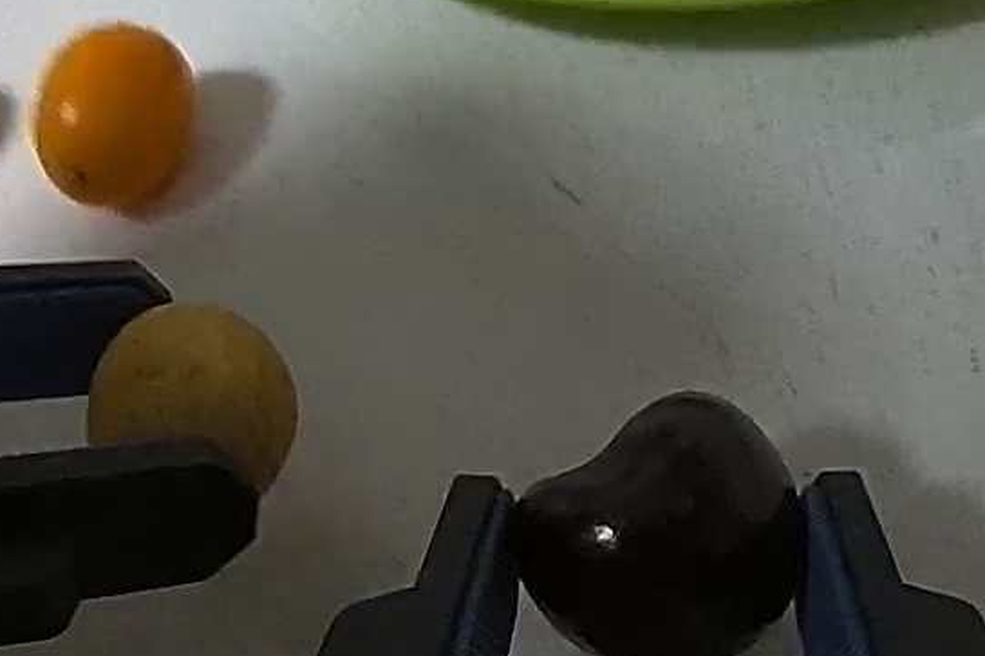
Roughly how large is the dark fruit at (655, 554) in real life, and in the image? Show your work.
Actual span ≈ 2.9 cm
Endpoints: (557, 624), (785, 464)
Span in the image = √((785 - 557)² + (624 - 464)²) = 279 px
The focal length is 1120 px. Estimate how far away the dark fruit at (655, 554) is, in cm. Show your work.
Distance from the camera = focal length × actual span / span in the image = 1120 × 2.9 / 279 = 11.6 cm
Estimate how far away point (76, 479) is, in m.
0.098
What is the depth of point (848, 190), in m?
0.179
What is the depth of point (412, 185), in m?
0.191
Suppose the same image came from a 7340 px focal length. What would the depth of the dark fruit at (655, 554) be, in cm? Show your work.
Distance from the camera = focal length × actual span / span in the image = 7340 × 2.9 / 279 = 76.3 cm
